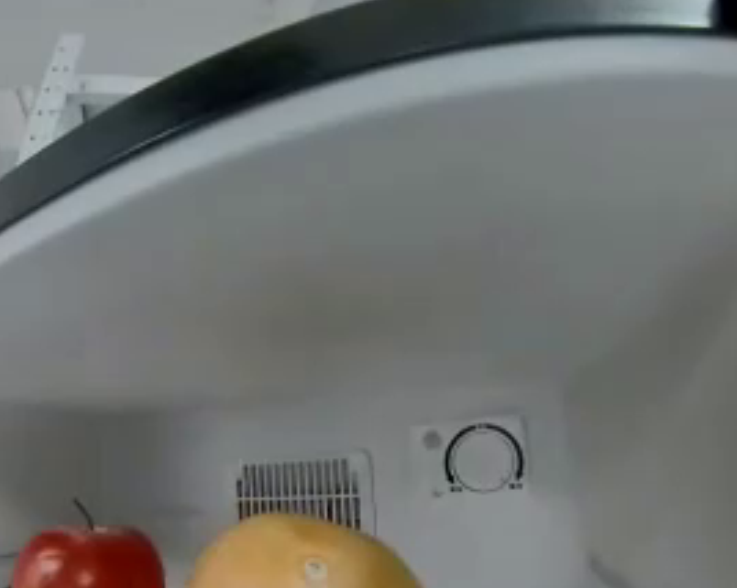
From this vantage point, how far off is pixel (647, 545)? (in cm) 12.2
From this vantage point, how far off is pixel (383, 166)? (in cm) 7.5
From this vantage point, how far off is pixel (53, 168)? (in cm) 8.1
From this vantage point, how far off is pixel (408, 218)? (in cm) 8.7
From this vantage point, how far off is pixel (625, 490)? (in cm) 14.6
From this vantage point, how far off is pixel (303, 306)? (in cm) 12.3
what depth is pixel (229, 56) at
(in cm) 7.6
